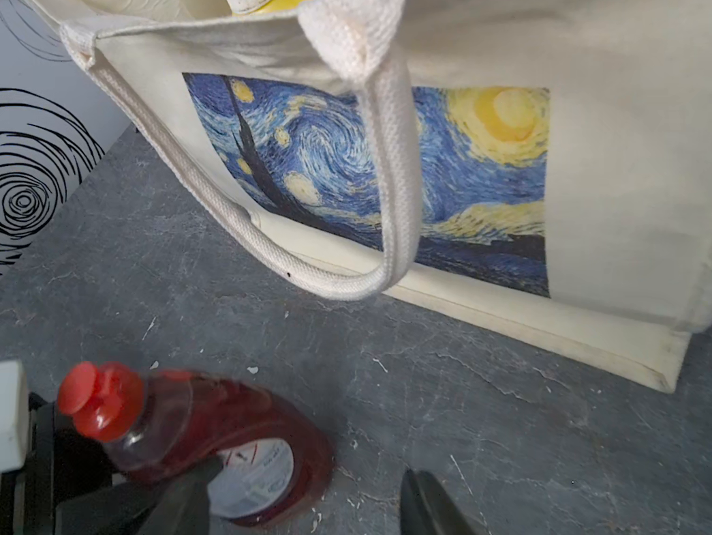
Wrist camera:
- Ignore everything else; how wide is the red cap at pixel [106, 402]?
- Something like 3.4 cm.
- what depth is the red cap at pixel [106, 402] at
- Estimated at 19.5 cm.
